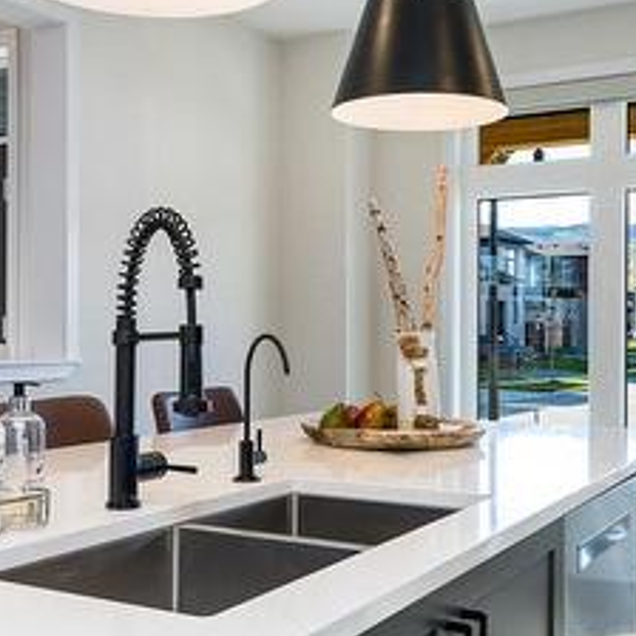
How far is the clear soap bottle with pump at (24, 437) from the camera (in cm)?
152.5
